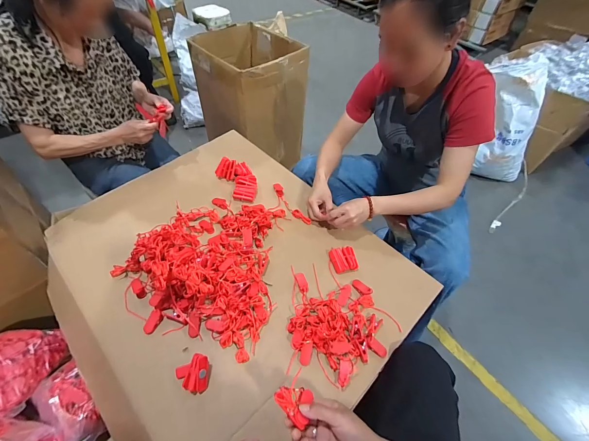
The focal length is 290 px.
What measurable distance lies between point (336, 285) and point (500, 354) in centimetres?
115.3

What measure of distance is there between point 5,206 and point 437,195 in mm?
1175

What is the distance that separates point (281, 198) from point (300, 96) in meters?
0.582

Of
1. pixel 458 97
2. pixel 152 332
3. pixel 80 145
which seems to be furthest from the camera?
pixel 80 145

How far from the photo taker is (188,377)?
535 mm

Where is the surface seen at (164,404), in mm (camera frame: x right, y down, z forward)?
(-235, 333, 521)

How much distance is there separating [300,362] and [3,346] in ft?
2.209

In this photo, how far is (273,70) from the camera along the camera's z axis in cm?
102.6

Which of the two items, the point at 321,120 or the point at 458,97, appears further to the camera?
the point at 321,120

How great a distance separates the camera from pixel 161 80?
6.163 ft

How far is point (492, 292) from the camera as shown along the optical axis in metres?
1.376

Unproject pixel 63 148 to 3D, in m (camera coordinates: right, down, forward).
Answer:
(-0.677, -0.212, 0.843)

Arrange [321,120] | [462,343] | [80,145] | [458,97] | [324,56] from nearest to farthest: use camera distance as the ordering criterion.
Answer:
[458,97] → [80,145] → [462,343] → [321,120] → [324,56]

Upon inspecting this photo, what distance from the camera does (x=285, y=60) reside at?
102.7 cm

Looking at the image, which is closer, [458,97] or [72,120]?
[458,97]

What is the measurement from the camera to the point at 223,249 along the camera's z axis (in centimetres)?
70.5

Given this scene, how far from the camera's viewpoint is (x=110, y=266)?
0.681 metres

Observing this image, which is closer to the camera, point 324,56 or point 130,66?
point 130,66

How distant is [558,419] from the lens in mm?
1019

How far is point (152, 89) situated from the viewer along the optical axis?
1.575 meters

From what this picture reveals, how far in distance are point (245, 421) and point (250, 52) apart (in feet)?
4.524

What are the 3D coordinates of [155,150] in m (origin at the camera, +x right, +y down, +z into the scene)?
(-0.491, -0.248, 1.018)

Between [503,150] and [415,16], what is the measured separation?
1237 mm
